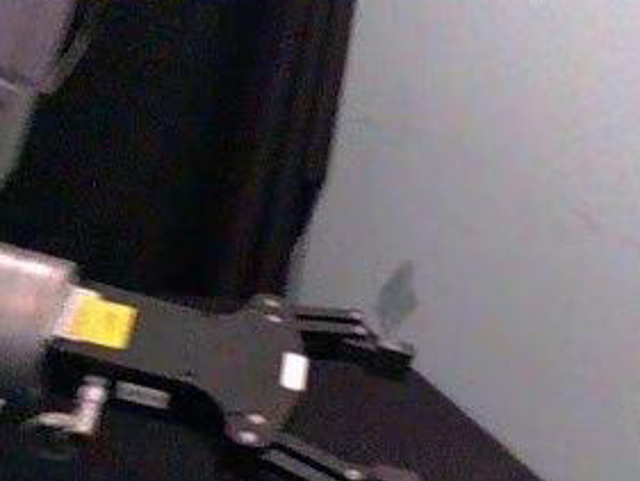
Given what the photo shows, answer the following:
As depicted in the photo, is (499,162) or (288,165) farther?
(288,165)

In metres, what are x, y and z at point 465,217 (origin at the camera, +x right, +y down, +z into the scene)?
(0.123, -0.018, 0.750)

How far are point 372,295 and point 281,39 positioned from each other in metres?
0.285

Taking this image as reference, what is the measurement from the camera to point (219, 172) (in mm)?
1017

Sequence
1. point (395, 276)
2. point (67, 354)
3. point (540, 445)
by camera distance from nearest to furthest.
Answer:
point (67, 354)
point (540, 445)
point (395, 276)

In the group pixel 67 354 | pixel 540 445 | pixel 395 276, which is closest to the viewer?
pixel 67 354

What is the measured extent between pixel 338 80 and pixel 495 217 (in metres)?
0.326

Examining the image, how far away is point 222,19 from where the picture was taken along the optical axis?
3.200 feet

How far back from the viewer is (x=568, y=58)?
2.145ft

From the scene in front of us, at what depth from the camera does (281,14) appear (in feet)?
3.148

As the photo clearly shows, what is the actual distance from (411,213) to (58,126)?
14.76 inches

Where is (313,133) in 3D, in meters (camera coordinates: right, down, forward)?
(-0.005, -0.113, 0.986)

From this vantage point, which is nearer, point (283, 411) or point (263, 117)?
point (283, 411)

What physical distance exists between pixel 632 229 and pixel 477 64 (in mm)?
238

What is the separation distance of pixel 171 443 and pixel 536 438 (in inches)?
10.42

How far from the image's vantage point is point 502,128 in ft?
2.361

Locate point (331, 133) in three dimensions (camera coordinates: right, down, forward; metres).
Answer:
(0.014, -0.114, 0.989)

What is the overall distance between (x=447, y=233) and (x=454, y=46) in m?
0.163

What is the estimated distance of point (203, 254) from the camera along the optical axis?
1.035 meters

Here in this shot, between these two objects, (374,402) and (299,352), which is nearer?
(299,352)

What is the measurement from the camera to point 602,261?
1.973 ft

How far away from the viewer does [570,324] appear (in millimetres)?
623

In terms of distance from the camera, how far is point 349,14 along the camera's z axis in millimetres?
968
